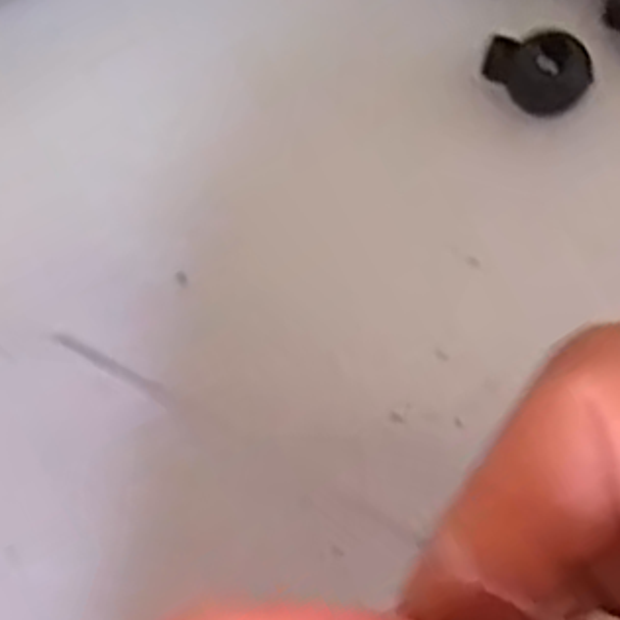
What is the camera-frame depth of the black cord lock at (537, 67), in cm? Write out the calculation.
Edge pixels: (481, 74), (594, 74)
True span across the line of sight: about 2.5 cm
Span in the image = 594 - 481 = 113 px
Focal length: about 1340 px
Depth = focal length * true span / span in the image = 1340 * 2.5 / 113 = 29.6 cm
